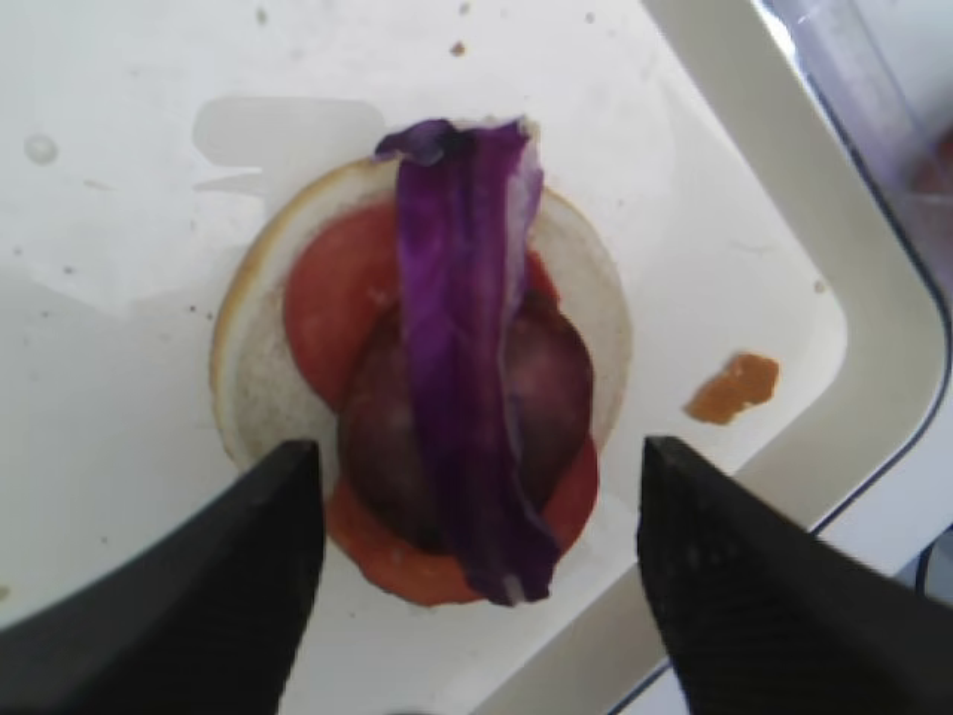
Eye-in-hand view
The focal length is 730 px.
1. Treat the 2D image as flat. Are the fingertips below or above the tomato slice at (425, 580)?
Above.
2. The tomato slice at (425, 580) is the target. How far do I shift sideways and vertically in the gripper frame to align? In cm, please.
Left: 1.3 centimetres and down: 4.4 centimetres.
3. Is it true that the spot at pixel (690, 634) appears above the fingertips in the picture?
No.
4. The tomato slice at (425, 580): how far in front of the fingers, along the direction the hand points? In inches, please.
About 1.2 inches.
